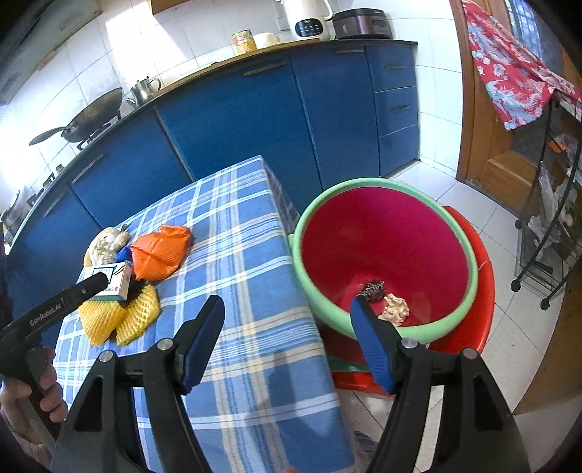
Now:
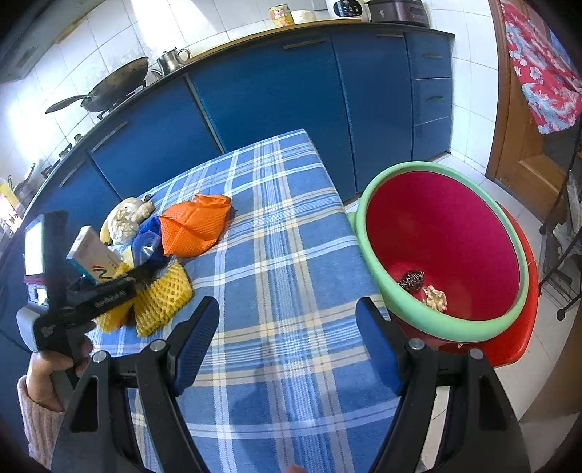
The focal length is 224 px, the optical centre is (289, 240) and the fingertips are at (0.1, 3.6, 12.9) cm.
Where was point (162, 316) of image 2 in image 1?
[137, 330]
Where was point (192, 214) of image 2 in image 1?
[156, 244]
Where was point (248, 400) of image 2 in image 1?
[200, 397]
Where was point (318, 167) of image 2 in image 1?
[265, 194]
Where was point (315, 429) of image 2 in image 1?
[252, 421]
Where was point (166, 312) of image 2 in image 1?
[140, 327]
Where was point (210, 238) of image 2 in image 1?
[173, 264]
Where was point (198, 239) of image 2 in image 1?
[163, 265]
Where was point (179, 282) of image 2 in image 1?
[149, 302]
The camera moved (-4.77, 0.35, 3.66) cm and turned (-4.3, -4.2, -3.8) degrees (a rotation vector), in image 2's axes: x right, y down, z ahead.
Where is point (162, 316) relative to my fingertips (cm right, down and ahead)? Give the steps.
Match in image 1: (137, 330)
Lens distortion: too large to triangulate
Depth by eye: about 19.7 cm
Right of the camera: about -13.2 cm
Down from the camera: about 7.9 cm
From the fingertips = (right, down, depth) - fingertips = (-13.2, 7.9, 19.7) - (0.1, 3.6, 12.9) = (-13.3, 4.3, 6.8) cm
Between the fingers? no
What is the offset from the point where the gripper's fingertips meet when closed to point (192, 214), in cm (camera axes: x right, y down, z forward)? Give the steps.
Match in image 1: (156, 244)
Lens distortion: too large to triangulate
Depth by eye: about 24.5 cm
Right of the camera: about -11.5 cm
Down from the camera: about -3.2 cm
From the fingertips = (right, down, depth) - fingertips = (-11.5, -3.2, 24.5) - (0.1, 3.6, 12.9) = (-11.6, -6.8, 11.6) cm
Between the fingers? no
